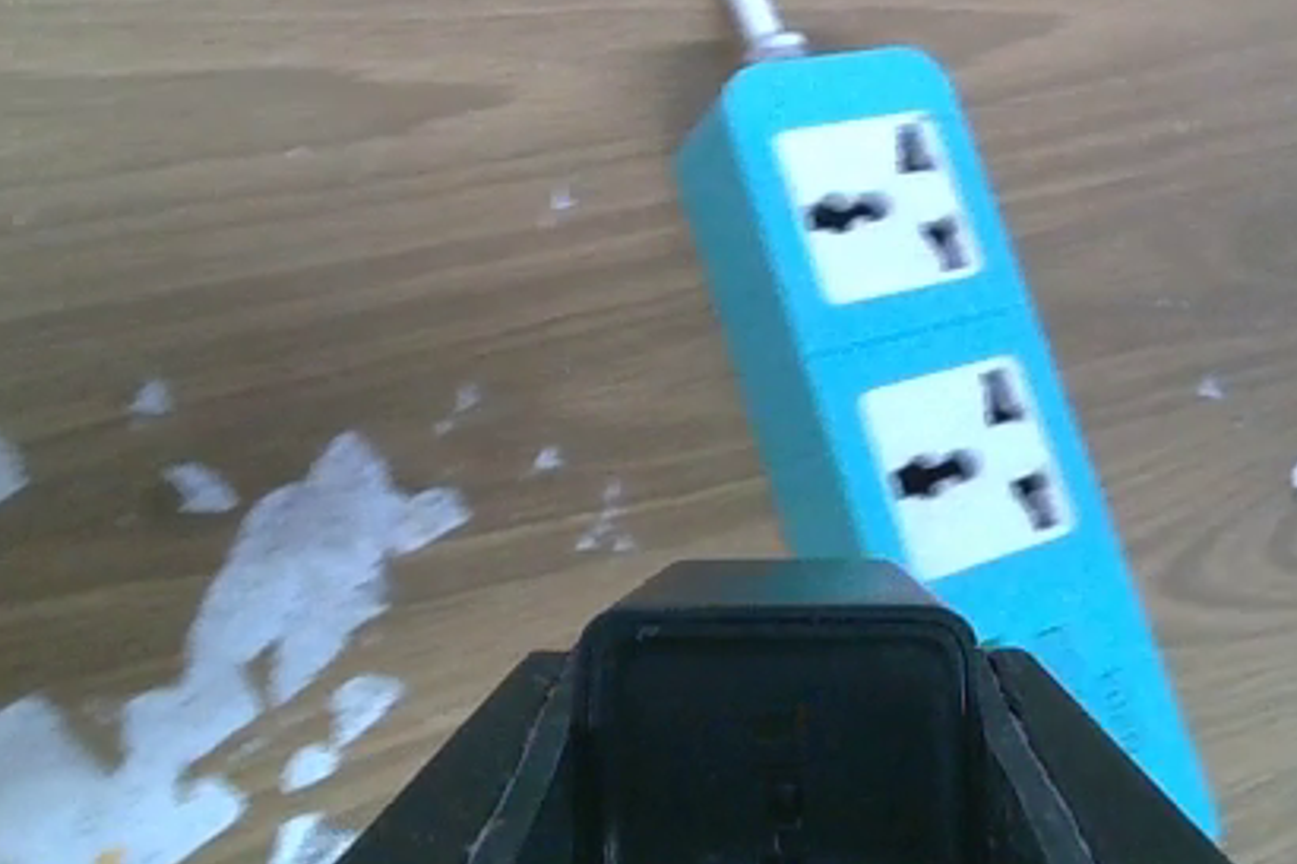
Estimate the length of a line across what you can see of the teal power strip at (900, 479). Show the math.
Physical size ≈ 5.6 cm
Edge pixels: (785, 522), (1070, 418)
Apparent size = √((1070 − 785)² + (522 − 418)²) = 303 px
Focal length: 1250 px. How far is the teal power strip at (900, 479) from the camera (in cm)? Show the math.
Depth = focal length × physical size / apparent size = 1250 × 5.6 / 303 = 23.1 cm
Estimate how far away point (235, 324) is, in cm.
21.1
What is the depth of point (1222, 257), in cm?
29.4
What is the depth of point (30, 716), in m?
0.183
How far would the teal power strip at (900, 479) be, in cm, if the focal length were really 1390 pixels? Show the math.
Depth = focal length × physical size / apparent size = 1390 × 5.6 / 303 = 25.7 cm
